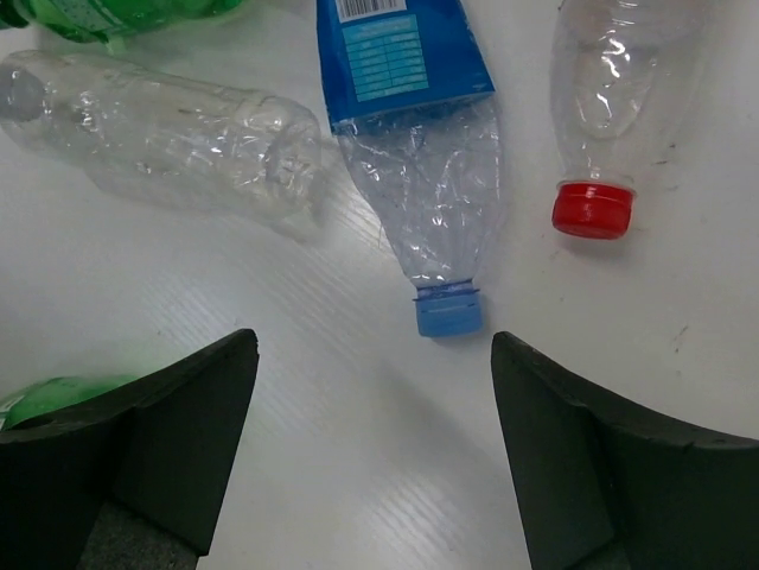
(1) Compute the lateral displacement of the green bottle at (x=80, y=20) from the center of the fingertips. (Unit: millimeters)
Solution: 166 millimeters left to line up with the green bottle at (x=80, y=20).
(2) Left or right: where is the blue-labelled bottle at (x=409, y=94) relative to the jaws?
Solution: Easy: right.
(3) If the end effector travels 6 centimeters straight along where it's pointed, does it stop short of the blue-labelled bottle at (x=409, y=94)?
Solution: yes
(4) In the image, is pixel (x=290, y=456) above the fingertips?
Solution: No.
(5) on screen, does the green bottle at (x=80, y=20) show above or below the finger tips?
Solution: The green bottle at (x=80, y=20) appears above the finger tips in the picture.
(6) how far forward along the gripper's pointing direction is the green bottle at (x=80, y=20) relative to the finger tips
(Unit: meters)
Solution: 0.190 meters in the pointing direction.
